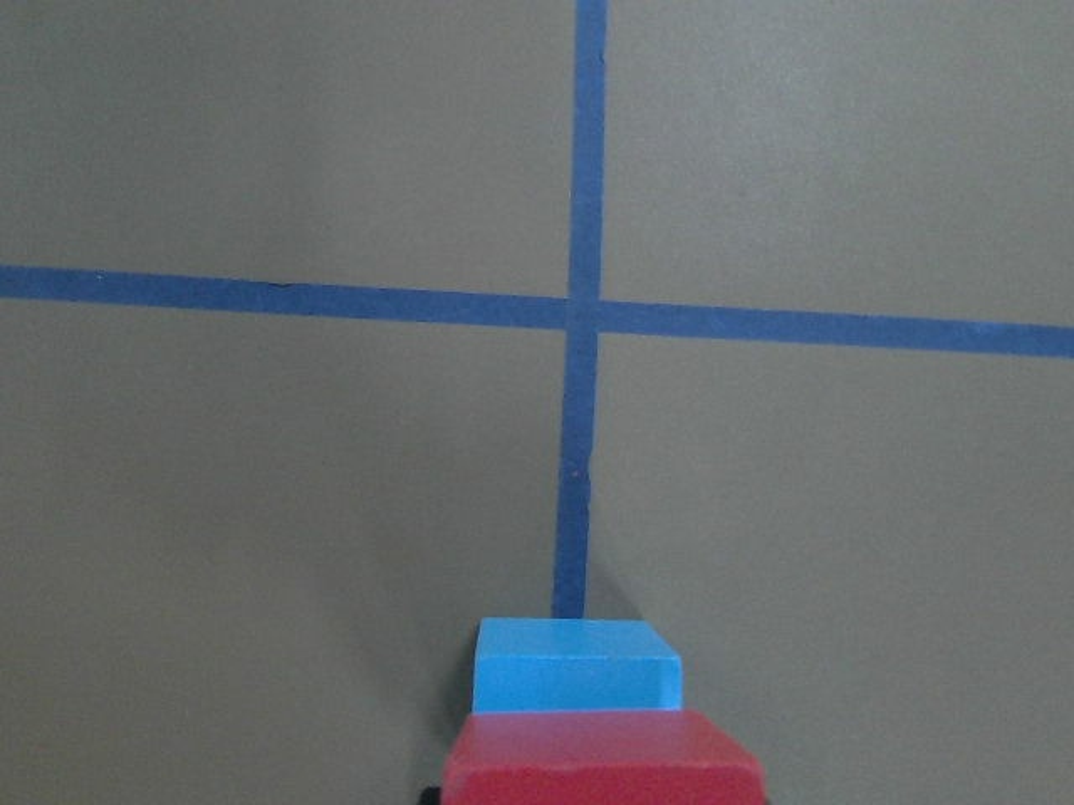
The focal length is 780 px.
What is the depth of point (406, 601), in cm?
23.0
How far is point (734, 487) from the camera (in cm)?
23.6
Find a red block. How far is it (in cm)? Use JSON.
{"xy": [640, 755], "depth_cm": 13.8}
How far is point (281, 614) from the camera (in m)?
0.228
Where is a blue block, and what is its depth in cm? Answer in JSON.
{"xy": [539, 663], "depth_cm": 17.8}
